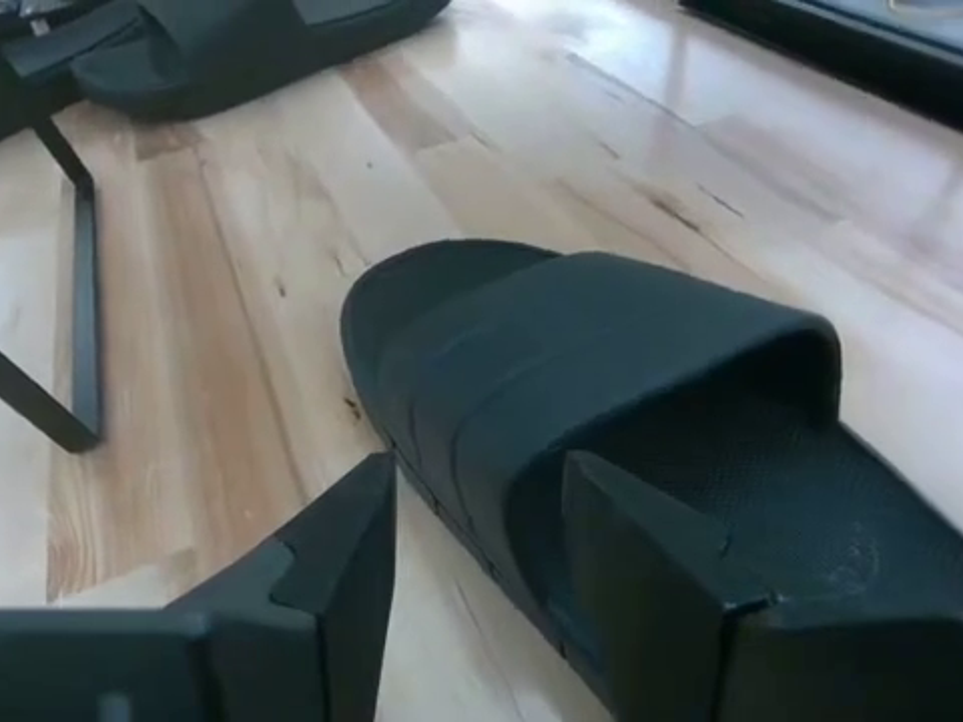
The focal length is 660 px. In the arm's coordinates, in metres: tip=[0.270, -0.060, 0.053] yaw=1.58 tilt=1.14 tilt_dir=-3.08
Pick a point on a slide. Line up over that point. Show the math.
Slide: pixel (659, 442)
Where the gripper would land: (491, 639)
Error right in the picture ≈ 0.041 m
Error up in the picture ≈ 0.031 m
Picture right, in the arm's axes = (cos(yaw), sin(yaw)) = (cos(1.58), sin(1.58)) = (-0.009, 1.000)
Picture up, in the arm's axes = (-sin(yaw), cos(yaw)) = (-1.000, -0.009)
Move = error right * picture right + error up * picture up = 0.041 * (-0.009, 1.000) + 0.031 * (-1.000, -0.009) = (-0.031, 0.041) m
New position = tip + move = (0.270, -0.060) + (-0.031, 0.041) = (0.239, -0.019) m
Distance to move = sqrt((-0.031)^2 + 0.041^2) = 0.051 m
Lined up to begin with (within 0.02 m)? 0.051 >= 0.02, so no
